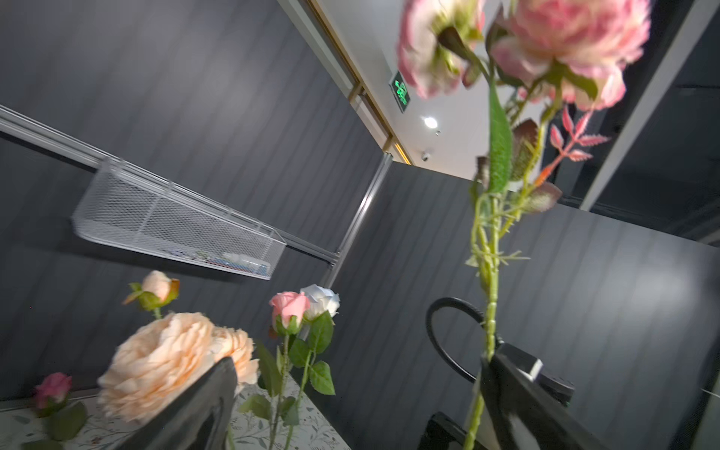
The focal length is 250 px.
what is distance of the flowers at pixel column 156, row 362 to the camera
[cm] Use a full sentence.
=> Measured from the camera, the flowers at pixel column 156, row 362 are 17.4 centimetres away.
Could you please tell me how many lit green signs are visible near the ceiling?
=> There is one lit green sign near the ceiling.
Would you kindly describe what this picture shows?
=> The picture shows a low, tilted view of pink, peach and white artificial-looking roses in a room with dark grey panelled walls, with a tall pink stem close to the camera on the right.
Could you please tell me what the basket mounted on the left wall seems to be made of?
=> It seems to be made of metal mesh.
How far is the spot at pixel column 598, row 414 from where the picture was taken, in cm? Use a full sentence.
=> The camera sees the spot at pixel column 598, row 414 at a depth of 60.2 centimetres.
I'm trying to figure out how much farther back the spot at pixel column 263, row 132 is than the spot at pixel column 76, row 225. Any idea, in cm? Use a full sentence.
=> The depth of the spot at pixel column 263, row 132 exceeds that of the spot at pixel column 76, row 225 by 27.3 centimetres.
